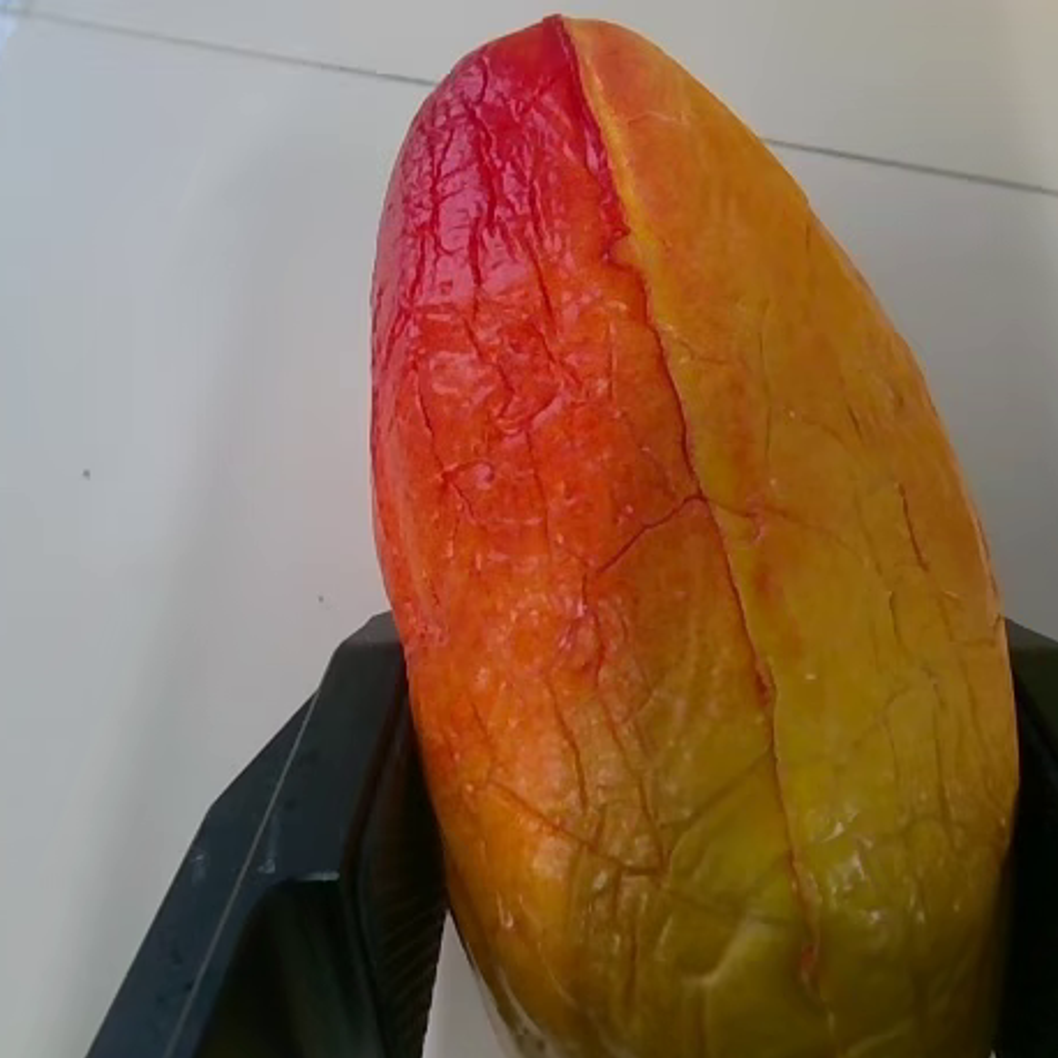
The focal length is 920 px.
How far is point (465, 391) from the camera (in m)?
0.066
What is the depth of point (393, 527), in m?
0.070
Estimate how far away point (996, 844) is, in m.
0.063
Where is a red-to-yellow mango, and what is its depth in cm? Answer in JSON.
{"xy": [691, 580], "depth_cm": 5.9}
